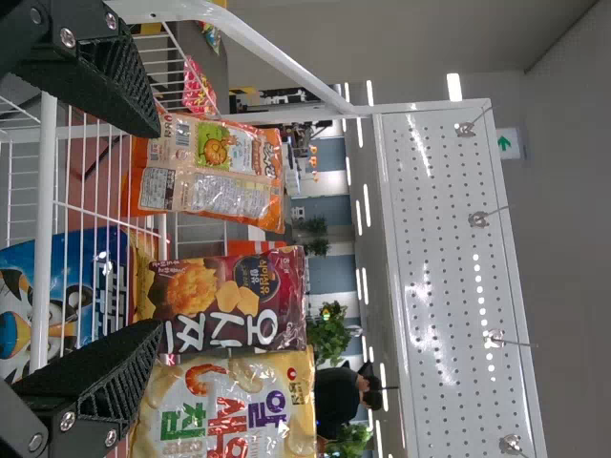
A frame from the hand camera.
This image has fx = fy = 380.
The white perforated panel at x=449, y=239 has a depth from the camera of 55.7 centimetres.
The spot at x=487, y=389 has a depth from the camera of 52.3 centimetres.
The spot at x=477, y=380 has a depth from the camera of 52.6 centimetres.
The spot at x=21, y=343 has a depth from the camera of 46.5 centimetres.
The spot at x=430, y=253 has a depth from the camera of 55.5 centimetres.
The spot at x=215, y=192 has a depth from the camera of 51.6 centimetres.
Seen from the camera, the spot at x=537, y=430 lies at a depth of 50.9 centimetres.
